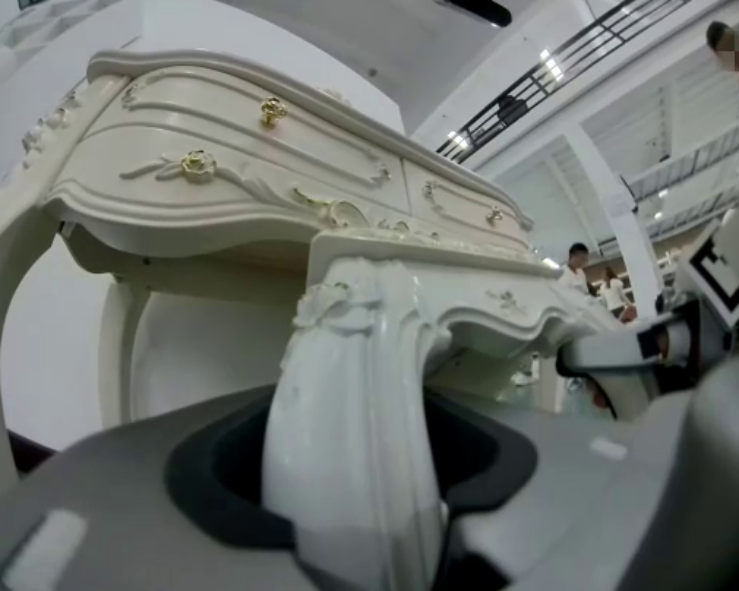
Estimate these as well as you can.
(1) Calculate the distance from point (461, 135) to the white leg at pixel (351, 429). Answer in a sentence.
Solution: distance from point (461, 135) to the white leg at pixel (351, 429) is roughly 424.9 cm
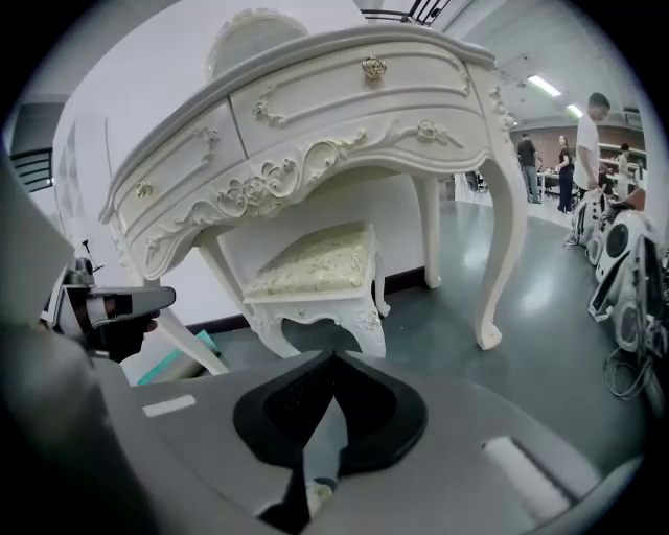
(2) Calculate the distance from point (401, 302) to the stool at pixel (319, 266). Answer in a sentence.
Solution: distance from point (401, 302) to the stool at pixel (319, 266) is roughly 55.1 cm
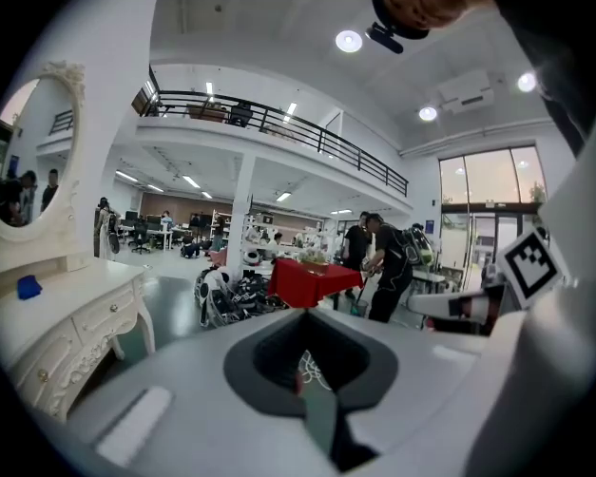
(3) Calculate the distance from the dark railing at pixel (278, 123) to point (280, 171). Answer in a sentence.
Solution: distance from the dark railing at pixel (278, 123) to point (280, 171) is roughly 107.7 cm
